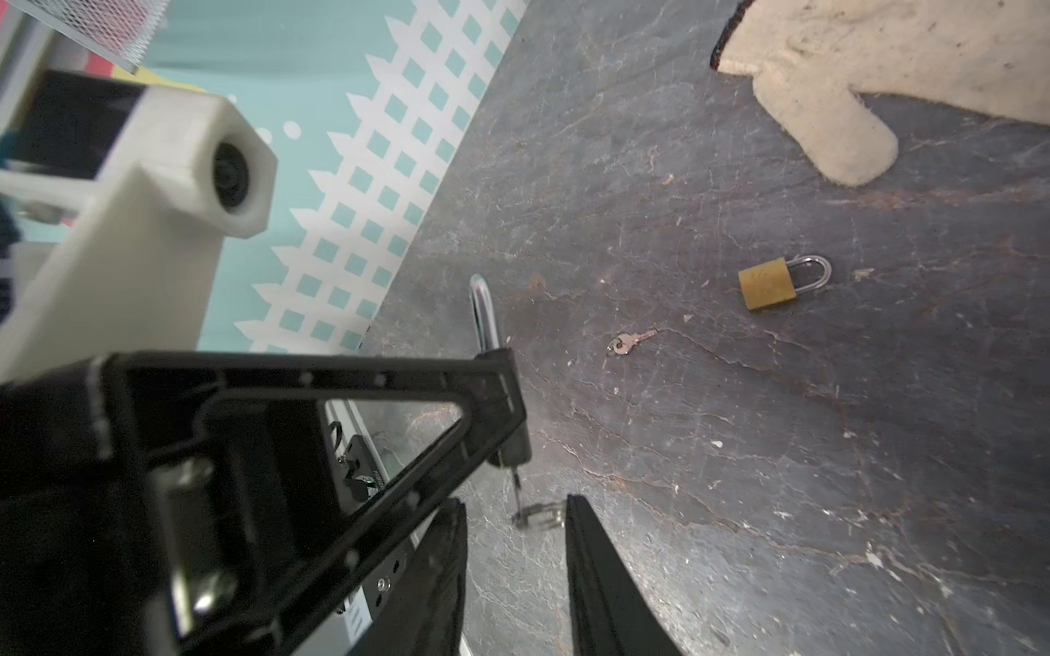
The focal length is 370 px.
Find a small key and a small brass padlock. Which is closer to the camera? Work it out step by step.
Small key: at (621, 345), depth: about 27.3 cm
Small brass padlock: at (767, 285), depth: about 21.0 cm
Comparison: 21.0 < 27.3
Closer to the camera: small brass padlock
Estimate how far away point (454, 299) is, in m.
0.448
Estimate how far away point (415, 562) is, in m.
0.071
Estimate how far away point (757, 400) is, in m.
0.205
